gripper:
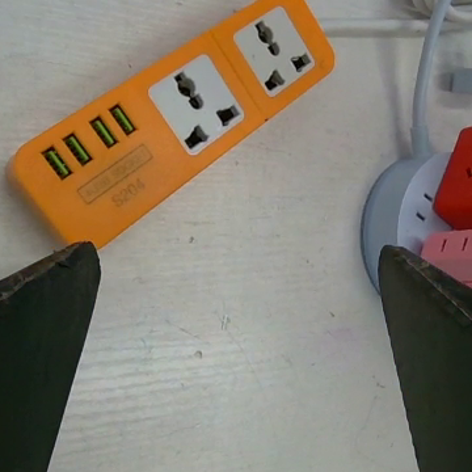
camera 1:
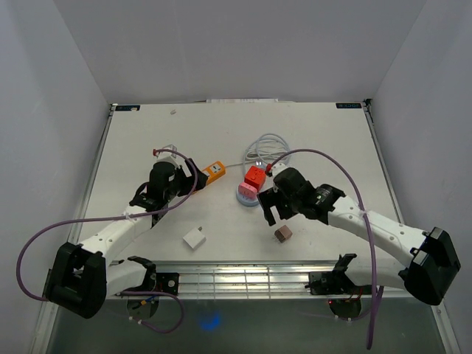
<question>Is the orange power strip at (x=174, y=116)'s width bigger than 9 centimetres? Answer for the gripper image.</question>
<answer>no</answer>
